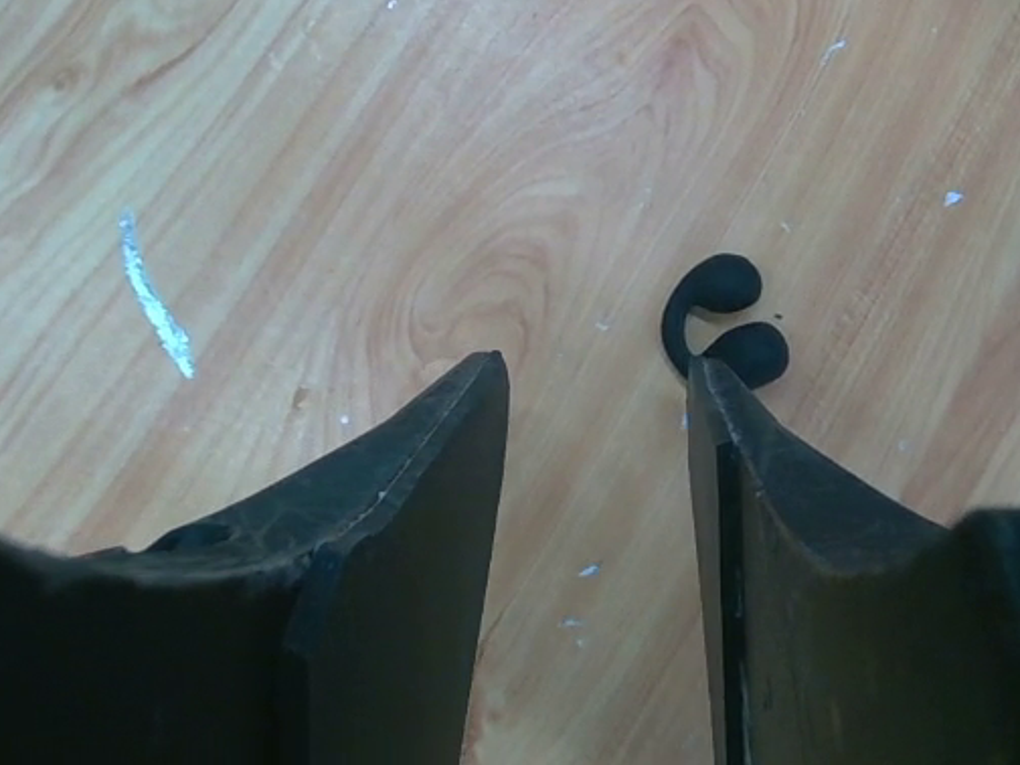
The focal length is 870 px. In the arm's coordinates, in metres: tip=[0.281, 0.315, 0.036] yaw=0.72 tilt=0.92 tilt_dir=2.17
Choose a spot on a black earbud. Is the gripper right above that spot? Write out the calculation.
Black earbud: pixel (721, 284)
Where the gripper would land: (579, 373)
Offset right in the image ≈ 0.027 m
Offset up in the image ≈ 0.017 m
Image right, in the arm's axes = (cos(yaw), sin(yaw)) = (cos(0.72), sin(0.72)) = (0.752, 0.659)
Image up, in the arm's axes = (-sin(yaw), cos(yaw)) = (-0.659, 0.752)
Move = offset right * image right + offset up * image up = 0.027 * (0.752, 0.659) + 0.017 * (-0.659, 0.752) = (0.009, 0.031) m
Target = tip + move = (0.281, 0.315) + (0.009, 0.031) = (0.290, 0.346) m
Distance to move = sqrt(0.009^2 + 0.031^2) = 0.032 m
Lined up (within 0.02 m)? 0.032 >= 0.02, so no
